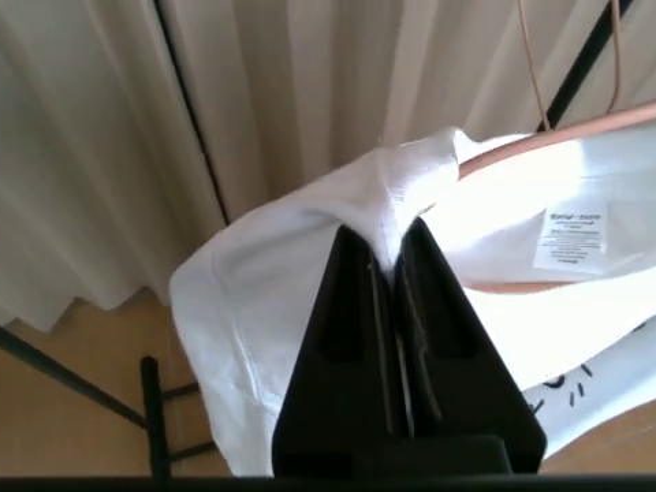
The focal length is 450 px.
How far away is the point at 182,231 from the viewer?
118.1 centimetres

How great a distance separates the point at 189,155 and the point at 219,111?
0.120 meters

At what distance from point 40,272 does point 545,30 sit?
4.420 ft

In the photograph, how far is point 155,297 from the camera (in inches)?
55.55

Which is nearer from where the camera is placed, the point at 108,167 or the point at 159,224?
the point at 108,167

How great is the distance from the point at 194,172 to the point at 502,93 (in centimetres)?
72.7

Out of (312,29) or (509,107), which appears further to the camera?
(509,107)

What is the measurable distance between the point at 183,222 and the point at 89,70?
47.5 centimetres

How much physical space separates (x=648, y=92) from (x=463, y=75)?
2.088 feet

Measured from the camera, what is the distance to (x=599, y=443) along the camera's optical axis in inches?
46.90

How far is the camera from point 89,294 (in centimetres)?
125.0

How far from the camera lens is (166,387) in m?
1.260

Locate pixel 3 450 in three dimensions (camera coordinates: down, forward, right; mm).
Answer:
(537, 1187, -850)

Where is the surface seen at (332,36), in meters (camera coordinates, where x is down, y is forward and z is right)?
(-0.371, 0.781, 0.009)

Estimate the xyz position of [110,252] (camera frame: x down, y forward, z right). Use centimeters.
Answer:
(1.6, 115.7, -55.9)

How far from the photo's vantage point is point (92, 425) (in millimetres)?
1219

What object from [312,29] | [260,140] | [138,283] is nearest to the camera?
[312,29]

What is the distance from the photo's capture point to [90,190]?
911 mm

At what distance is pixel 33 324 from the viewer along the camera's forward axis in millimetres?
1288

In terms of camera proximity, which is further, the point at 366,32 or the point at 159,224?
the point at 159,224

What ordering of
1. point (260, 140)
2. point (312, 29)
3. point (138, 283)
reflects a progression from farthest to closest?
point (138, 283), point (260, 140), point (312, 29)

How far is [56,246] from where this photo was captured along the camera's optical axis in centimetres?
101.5

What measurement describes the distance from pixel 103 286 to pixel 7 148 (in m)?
0.544
